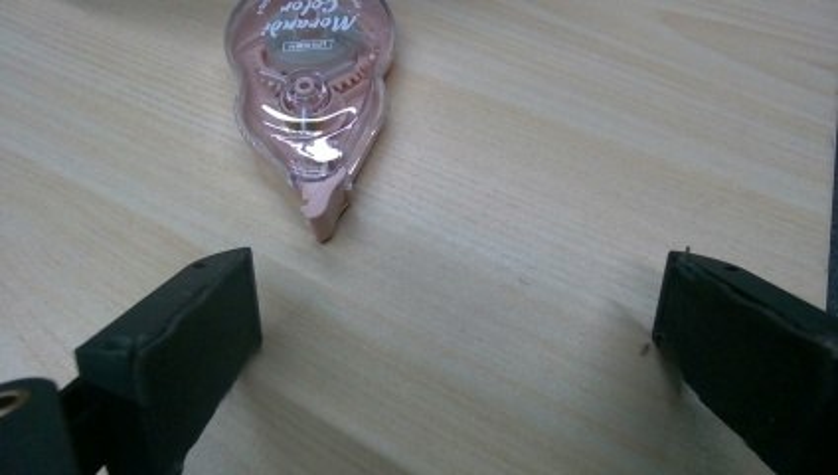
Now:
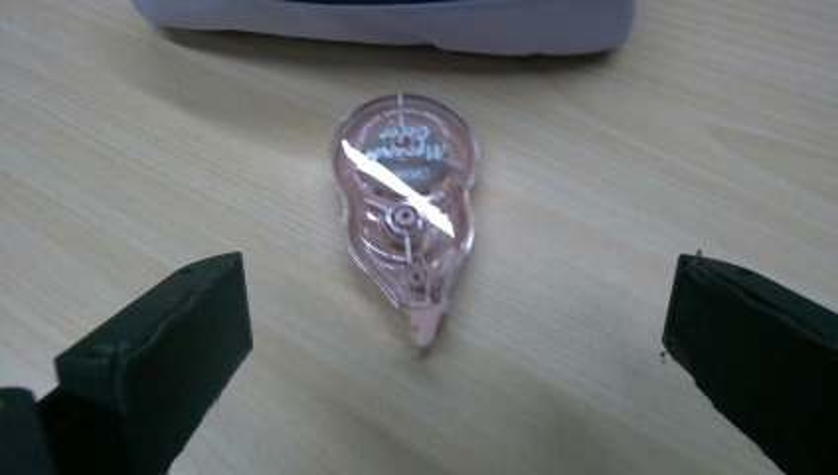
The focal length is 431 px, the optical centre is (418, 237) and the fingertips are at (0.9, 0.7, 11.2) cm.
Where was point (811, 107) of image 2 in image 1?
out of view
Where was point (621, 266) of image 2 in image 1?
[554, 146]
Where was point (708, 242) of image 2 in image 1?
[651, 122]
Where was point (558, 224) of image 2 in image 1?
[484, 105]
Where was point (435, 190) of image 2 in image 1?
[342, 64]
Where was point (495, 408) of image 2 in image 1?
[403, 294]
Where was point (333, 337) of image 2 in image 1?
[221, 226]
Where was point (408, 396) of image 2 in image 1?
[304, 284]
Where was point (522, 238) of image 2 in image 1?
[443, 119]
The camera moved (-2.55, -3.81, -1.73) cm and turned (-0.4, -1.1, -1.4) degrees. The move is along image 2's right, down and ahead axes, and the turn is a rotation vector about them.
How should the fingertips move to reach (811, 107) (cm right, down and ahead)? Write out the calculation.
Same point in image 1: out of view, so can't triangulate
Depth ≈ 17.4 cm
Right of the camera = (x - centre x) · depth / focal length = (811 - 418) · 17.4 / 431 = 15.9 cm
Down from the camera = (y - centre y) · depth / focal length = (107 - 237) · 17.4 / 431 = -5.2 cm
From the fingertips = (right, down, depth) - fingertips = (15.9, -5.2, 17.4) - (0.9, 0.7, 11.2) = (15.0, -5.9, 6.2) cm
Would the fingertips close on that exact spot? no
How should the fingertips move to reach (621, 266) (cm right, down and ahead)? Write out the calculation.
Same point in image 1: (554, 146)
Lens distortion: small
Corrected for the turn = (554, 146) rotated by (0.4, 1.1, 1.4) degrees = (566, 146)
Disparity in y = 146 - 266 = -120 px
Pixels from centre = 146 - 237 = -91 px
Depth = (focal length · move down - pixels from centre · move ahead) / disparity = (431 · (-3.81) - (-91) · (-1.73)) / (-120) = (-1642.11 - 157.43) / (-120) = -1799.54 / (-120) = 15.0 cm
Right of the camera = (x - centre x) · depth / focal length = (621 - 418) · 15.0 / 431 = 7.1 cm
Down from the camera = (y - centre y) · depth / focal length = (266 - 237) · 15.0 / 431 = 1.0 cm
From the fingertips = (right, down, depth) - fingertips = (7.1, 1.0, 15.0) - (0.9, 0.7, 11.2) = (6.2, 0.3, 3.8) cm
Would the fingertips close on that exact spot? no
